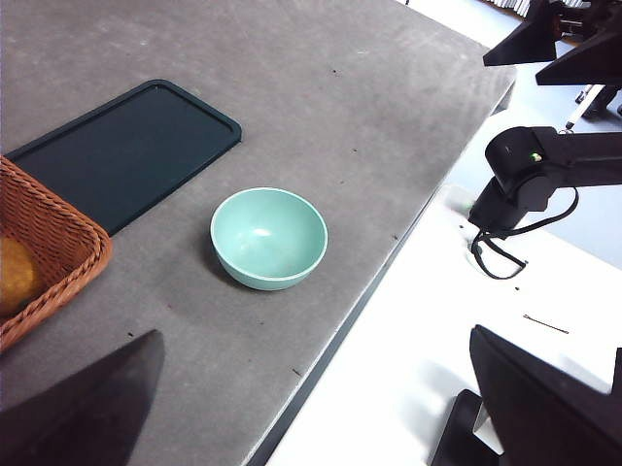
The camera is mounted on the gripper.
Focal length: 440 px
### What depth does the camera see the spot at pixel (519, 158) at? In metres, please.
About 0.483 metres.

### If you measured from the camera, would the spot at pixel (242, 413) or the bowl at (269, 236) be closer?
The spot at pixel (242, 413) is closer to the camera.

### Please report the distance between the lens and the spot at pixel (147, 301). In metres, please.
About 0.435 metres from the camera.

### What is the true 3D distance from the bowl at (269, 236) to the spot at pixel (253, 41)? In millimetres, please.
Looks like 424 millimetres.

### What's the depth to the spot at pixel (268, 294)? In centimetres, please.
46.8 centimetres or so.

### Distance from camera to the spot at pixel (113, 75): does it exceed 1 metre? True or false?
false

